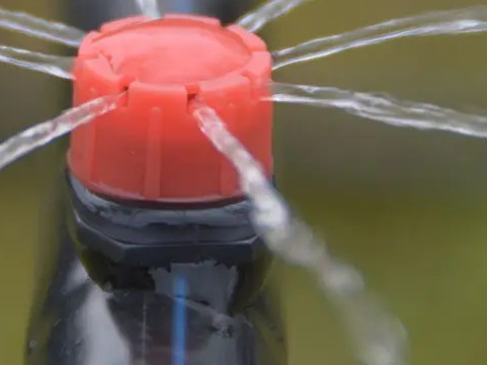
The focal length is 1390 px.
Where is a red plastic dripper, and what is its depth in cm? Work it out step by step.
Pixel: (165, 107)
Edge pixels: (74, 174), (262, 42)
Size in pixels = sqrt((262 - 74)**2 + (174 - 42)**2) = 230 px
Real size ~ 1.7 cm
Depth = focal length * real size / size in pixels = 1390 * 1.7 / 230 = 10.3 cm
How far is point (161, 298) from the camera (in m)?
0.105
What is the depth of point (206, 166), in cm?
10.2
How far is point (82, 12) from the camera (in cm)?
14.3
